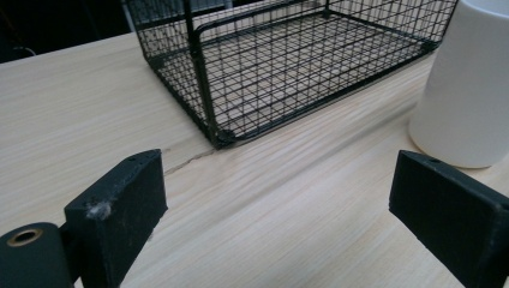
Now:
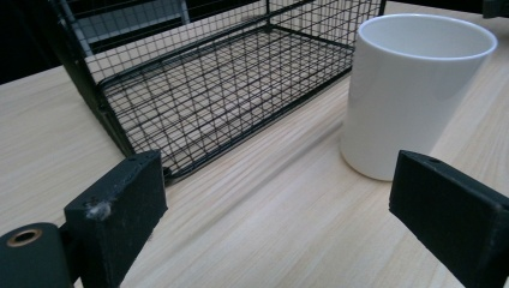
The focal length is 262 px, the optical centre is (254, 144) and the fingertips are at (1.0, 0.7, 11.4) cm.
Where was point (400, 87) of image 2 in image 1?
out of view
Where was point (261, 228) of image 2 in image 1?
[326, 196]
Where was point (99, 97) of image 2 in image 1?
[193, 42]
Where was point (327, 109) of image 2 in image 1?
[391, 94]
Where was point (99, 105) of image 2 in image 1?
[192, 50]
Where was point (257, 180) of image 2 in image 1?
[321, 152]
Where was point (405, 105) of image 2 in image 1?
out of view
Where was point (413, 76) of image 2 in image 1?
out of view
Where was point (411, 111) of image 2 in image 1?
out of view
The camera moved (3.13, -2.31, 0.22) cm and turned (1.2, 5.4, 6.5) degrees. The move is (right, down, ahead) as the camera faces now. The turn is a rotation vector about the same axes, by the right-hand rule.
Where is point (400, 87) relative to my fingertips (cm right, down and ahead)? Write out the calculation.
In image 1: out of view, so can't triangulate
Estimated depth ~ 14.4 cm
Right of the camera = (x - centre x) * depth / focal length = (400 - 254) * 14.4 / 262 = 8.0 cm
Down from the camera = (y - centre y) * depth / focal length = (87 - 144) * 14.4 / 262 = -3.1 cm
Offset = (right, down, depth) - fingertips = (8.0, -3.1, 14.4) - (1.0, 0.7, 11.4) = (7.0, -3.8, 3.0) cm
Between the fingers? no
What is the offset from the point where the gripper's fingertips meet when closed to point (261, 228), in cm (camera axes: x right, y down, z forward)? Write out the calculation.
In image 1: (326, 196)
Lens distortion: small
With the camera's turn undone = (326, 196) rotated by (-1.2, -5.4, -6.5) degrees = (306, 194)
Disparity in x = 306 - 261 = 45 px
Pixels from centre = 306 - 254 = 52 px
Depth = (focal length * move right - pixels from centre * move ahead) / disparity = (262 * 3.13 - 52 * 0.22) / 45 = (820.06 - 11.44) / 45 = 808.62 / 45 = 18.0 cm
Right of the camera = (x - centre x) * depth / focal length = (261 - 254) * 18.0 / 262 = 0.5 cm
Down from the camera = (y - centre y) * depth / focal length = (228 - 144) * 18.0 / 262 = 5.8 cm
Offset = (right, down, depth) - fingertips = (0.5, 5.8, 18.0) - (1.0, 0.7, 11.4) = (-0.5, 5.1, 6.6) cm
Between the fingers? no
